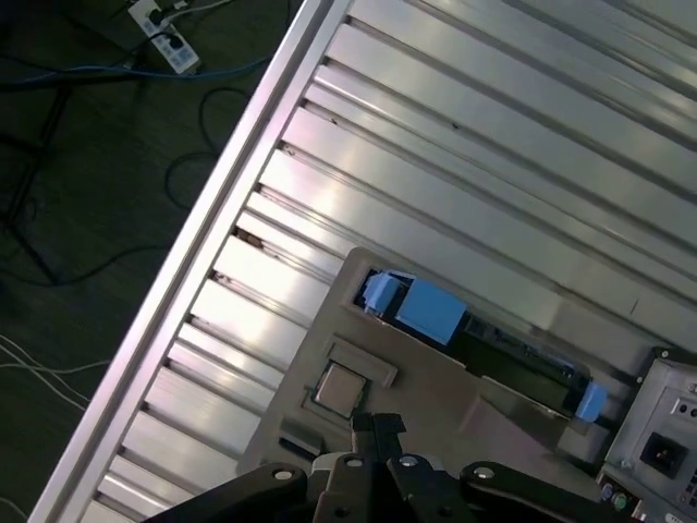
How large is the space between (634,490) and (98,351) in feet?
4.094

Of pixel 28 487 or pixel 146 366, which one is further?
pixel 28 487

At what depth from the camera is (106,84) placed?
46.86 inches

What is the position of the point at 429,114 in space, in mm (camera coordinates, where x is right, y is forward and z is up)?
(70, 359, 126)

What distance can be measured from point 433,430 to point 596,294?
0.569 ft

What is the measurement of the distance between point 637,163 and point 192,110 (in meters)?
1.132

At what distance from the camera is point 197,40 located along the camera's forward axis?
120.6cm

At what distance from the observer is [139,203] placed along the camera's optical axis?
3.896 ft

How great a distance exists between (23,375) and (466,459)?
4.264 feet

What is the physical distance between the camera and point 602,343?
1.153ft

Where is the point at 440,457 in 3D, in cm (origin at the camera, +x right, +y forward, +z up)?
(7.4, 33.8, -15.0)

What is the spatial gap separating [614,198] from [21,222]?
1386 millimetres

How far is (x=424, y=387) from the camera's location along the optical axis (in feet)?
1.114

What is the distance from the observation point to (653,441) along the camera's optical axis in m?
0.319

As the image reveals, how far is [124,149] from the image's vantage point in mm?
1189

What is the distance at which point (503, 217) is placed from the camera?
355 millimetres

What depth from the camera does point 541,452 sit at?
22.2 centimetres

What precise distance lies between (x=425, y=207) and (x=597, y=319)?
0.169 meters

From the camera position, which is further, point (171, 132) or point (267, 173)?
point (171, 132)

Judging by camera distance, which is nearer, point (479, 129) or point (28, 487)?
point (479, 129)

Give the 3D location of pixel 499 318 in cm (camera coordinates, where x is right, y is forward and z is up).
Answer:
(12.5, 35.2, -4.3)
